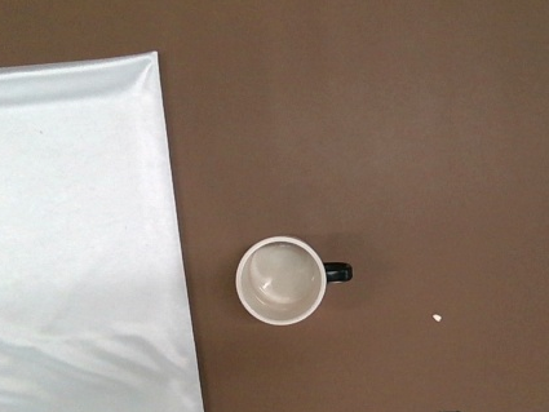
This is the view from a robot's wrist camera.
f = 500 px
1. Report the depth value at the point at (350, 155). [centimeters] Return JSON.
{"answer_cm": 60.4}
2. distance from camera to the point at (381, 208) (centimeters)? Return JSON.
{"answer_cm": 60.2}
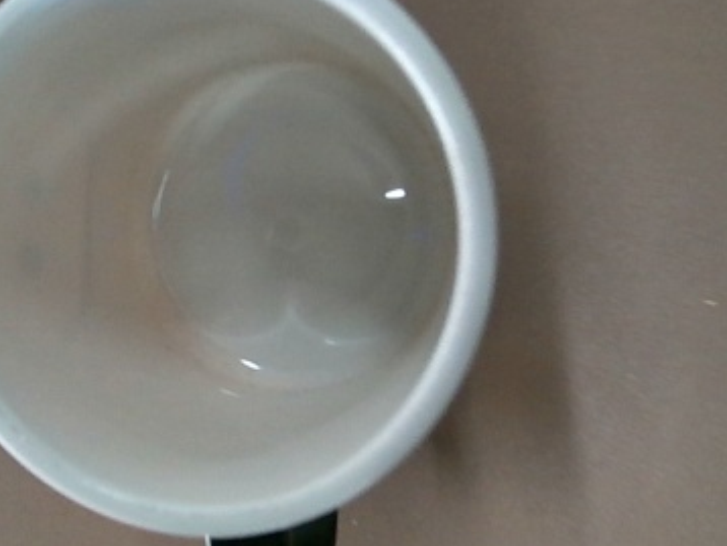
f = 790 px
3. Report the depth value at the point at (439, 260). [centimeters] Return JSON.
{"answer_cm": 20.4}
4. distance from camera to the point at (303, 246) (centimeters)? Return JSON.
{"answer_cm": 20.7}
